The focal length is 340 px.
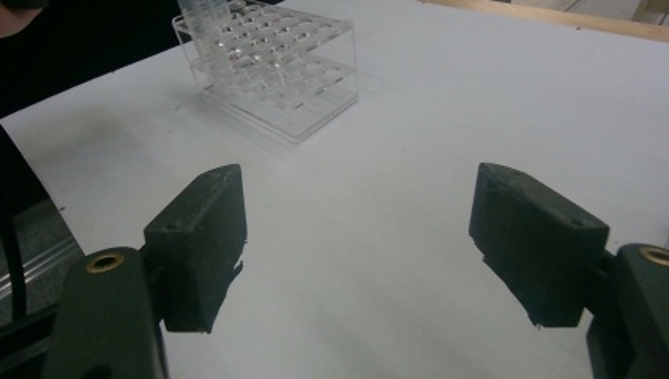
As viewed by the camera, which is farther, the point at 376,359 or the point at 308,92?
the point at 308,92

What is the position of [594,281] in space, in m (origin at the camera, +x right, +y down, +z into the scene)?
(0.054, 0.019, 0.070)

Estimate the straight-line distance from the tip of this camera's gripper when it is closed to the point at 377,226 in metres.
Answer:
0.109

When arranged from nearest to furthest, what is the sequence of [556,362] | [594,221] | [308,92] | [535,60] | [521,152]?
1. [594,221]
2. [556,362]
3. [521,152]
4. [308,92]
5. [535,60]

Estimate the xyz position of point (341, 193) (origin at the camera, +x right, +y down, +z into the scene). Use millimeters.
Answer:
(5, 3, 242)

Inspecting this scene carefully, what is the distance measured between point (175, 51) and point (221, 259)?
0.456 metres

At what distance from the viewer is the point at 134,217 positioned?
0.810 feet

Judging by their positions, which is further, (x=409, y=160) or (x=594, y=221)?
(x=409, y=160)

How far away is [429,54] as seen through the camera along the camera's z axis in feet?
1.218

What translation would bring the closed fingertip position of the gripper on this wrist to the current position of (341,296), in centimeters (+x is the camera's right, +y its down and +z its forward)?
(-0.5, 5.2, 7.6)

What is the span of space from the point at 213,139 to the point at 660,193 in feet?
1.070

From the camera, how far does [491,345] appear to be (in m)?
0.162

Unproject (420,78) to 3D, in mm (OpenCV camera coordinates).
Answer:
(85, -110, 339)

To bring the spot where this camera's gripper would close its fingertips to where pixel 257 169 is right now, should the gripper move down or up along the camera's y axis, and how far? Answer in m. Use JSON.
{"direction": "up", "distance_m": 0.022}

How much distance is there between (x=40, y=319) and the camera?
0.201 feet

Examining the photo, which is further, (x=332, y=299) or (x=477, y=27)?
(x=477, y=27)

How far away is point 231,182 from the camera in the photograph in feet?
0.299

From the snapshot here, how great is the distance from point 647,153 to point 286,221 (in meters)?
0.254

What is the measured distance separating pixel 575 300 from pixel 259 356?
0.144m

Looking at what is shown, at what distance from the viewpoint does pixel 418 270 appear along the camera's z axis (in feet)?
0.636

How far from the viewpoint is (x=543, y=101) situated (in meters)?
0.292

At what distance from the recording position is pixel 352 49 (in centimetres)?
39.9

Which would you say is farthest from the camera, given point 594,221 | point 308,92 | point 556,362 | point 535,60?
point 535,60

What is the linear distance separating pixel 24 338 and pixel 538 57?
0.417 metres

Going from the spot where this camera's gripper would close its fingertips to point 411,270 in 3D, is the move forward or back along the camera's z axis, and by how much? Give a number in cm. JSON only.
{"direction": "forward", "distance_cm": 8.2}

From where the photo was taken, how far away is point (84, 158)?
0.996 feet

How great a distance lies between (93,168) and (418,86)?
0.302 metres
